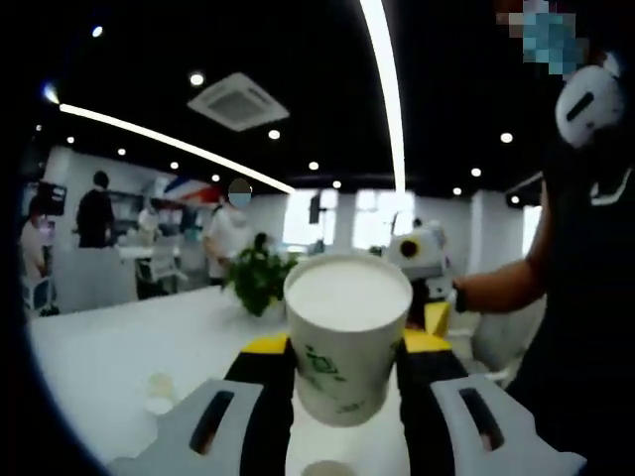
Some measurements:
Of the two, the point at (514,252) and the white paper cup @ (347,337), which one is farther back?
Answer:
The point at (514,252).
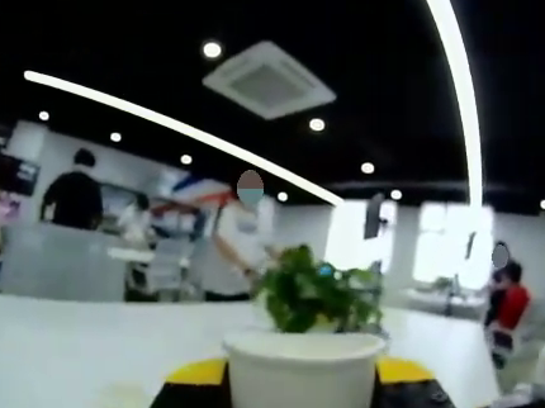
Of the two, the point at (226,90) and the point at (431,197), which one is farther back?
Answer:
The point at (431,197).
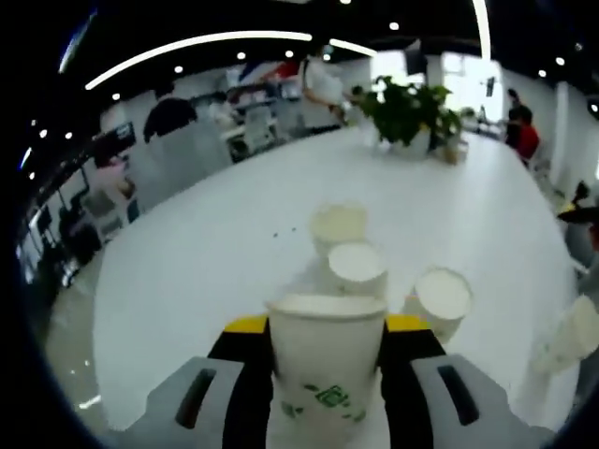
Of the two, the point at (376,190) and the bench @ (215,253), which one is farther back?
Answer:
The point at (376,190).
